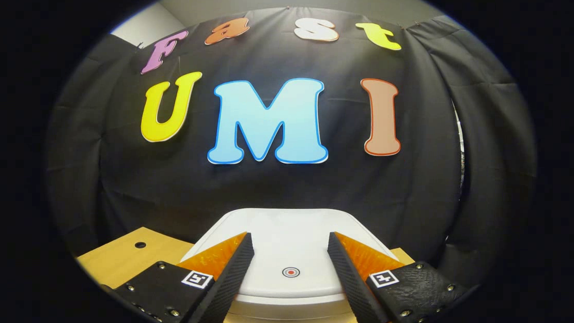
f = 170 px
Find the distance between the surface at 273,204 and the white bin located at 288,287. 39.5 centimetres.
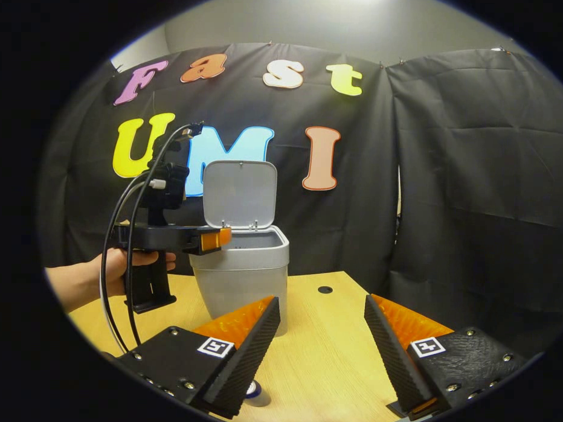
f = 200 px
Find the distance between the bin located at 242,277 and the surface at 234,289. 3.6 centimetres.
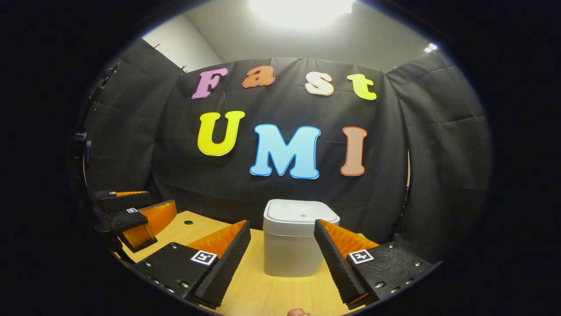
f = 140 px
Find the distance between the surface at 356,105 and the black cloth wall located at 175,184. 130.3 centimetres.
